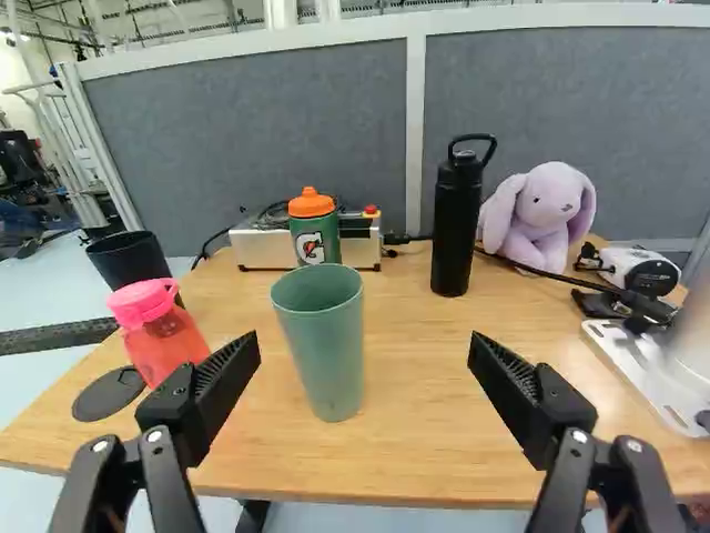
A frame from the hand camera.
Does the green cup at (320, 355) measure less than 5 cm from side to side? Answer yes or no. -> no
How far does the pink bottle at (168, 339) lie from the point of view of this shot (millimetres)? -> approximately 263 mm
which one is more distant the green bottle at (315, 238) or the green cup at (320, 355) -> the green bottle
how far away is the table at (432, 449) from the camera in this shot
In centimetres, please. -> approximately 26.8 cm
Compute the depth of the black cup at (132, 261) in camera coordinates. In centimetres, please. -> approximately 37.9 cm
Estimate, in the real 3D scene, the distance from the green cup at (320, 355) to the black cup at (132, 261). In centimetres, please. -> approximately 34.0 cm
